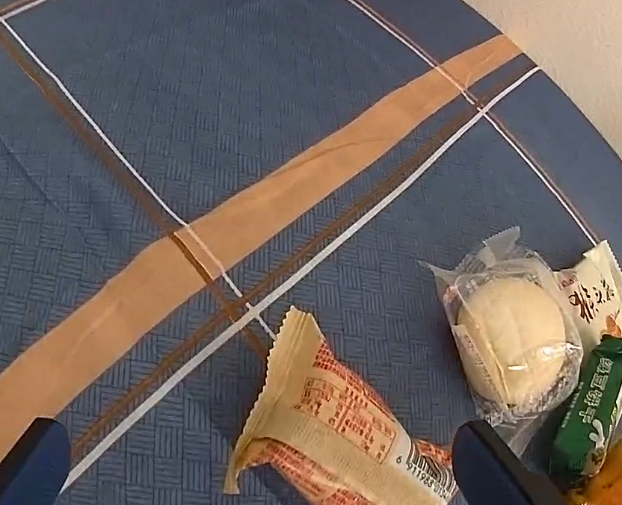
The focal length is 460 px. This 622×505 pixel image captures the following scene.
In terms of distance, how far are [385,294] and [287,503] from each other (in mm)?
100

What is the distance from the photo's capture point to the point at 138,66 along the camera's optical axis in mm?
217

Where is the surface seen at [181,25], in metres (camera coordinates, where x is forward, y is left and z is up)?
(0.241, 0.073, 0.137)

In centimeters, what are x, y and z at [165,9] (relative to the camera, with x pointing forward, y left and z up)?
(24.5, 8.4, 15.2)

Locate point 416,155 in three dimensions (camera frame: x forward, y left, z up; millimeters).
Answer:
(252, -60, 55)

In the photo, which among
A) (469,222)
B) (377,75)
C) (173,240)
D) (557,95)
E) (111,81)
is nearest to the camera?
(173,240)

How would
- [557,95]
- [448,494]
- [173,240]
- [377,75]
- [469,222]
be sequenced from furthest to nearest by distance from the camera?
[557,95] > [377,75] > [469,222] > [173,240] > [448,494]

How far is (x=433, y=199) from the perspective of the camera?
242mm

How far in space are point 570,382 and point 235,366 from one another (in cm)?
15.2

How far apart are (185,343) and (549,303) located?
156 mm

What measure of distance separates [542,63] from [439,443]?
36.8 cm

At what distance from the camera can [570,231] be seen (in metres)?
0.28

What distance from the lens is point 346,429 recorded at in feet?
0.43

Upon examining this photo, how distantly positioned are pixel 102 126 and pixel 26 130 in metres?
0.04

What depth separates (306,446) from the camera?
127 millimetres

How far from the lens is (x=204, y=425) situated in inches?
6.09

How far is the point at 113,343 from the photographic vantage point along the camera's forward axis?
155 mm

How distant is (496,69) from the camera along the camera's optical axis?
0.34 m

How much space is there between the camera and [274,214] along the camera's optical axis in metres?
0.20

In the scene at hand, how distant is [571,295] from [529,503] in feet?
0.63

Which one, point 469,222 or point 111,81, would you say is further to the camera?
point 469,222

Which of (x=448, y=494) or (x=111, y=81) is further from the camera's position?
(x=111, y=81)

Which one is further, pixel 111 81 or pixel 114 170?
pixel 111 81
